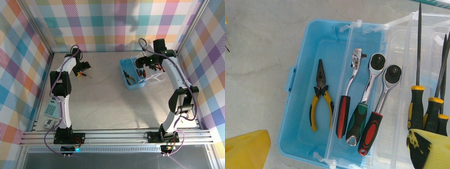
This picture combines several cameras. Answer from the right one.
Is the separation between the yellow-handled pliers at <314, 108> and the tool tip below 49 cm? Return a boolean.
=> True
